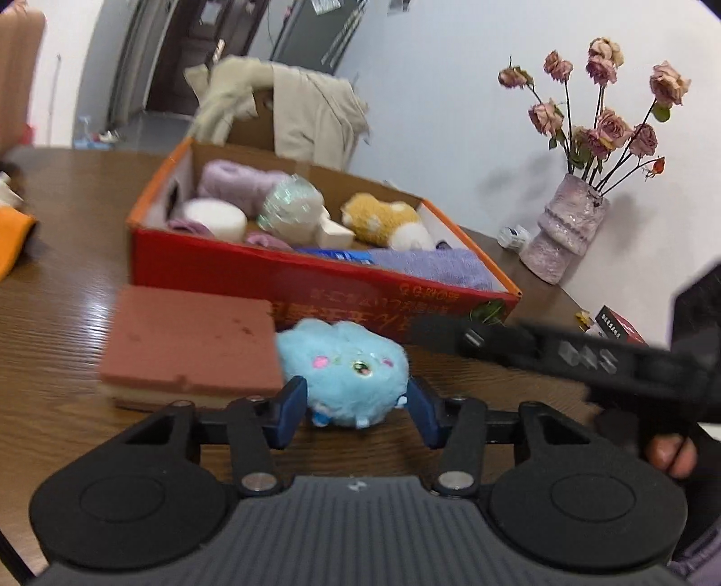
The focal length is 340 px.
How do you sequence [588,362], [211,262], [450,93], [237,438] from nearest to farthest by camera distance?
[237,438] < [588,362] < [211,262] < [450,93]

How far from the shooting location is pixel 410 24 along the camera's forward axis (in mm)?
1411

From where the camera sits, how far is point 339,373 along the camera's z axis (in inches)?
7.30

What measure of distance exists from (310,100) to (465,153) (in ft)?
1.822

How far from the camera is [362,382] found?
186 mm

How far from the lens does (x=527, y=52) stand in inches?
30.52

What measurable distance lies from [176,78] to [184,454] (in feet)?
15.648

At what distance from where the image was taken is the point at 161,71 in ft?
9.766

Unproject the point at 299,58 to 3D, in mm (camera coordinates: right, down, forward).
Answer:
(-499, -2013, 2245)

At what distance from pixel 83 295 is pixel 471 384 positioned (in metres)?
0.325

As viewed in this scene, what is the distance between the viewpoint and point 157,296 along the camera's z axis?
177 millimetres

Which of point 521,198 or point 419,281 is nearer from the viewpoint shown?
point 419,281

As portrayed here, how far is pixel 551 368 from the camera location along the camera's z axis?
0.114 m

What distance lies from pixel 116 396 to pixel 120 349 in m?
0.025

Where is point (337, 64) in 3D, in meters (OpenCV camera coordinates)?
(-0.188, -2.001, 2.351)

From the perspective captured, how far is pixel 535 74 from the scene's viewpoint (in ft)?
2.514

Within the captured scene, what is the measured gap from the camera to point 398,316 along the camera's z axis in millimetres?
267

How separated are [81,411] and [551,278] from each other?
807 mm

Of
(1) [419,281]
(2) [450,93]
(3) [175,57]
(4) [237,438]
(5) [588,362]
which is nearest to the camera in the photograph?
(4) [237,438]

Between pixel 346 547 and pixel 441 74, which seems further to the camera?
pixel 441 74

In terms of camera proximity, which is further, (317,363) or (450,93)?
(450,93)

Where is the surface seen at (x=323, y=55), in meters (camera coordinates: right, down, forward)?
(-0.302, -2.048, 2.269)

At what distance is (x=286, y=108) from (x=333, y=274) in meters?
0.882
